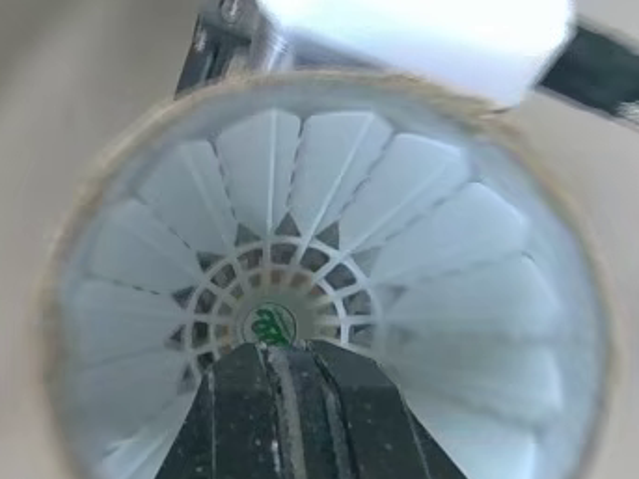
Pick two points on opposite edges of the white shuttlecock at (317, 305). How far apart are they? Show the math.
Physical span ≈ 7.8 cm
Endpoints: (48, 291), (604, 320)
Apparent span = √((604 − 48)² + (320 − 291)²) = 557 px
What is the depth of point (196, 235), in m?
0.112
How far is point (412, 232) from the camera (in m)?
0.113
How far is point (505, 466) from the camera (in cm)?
10.4
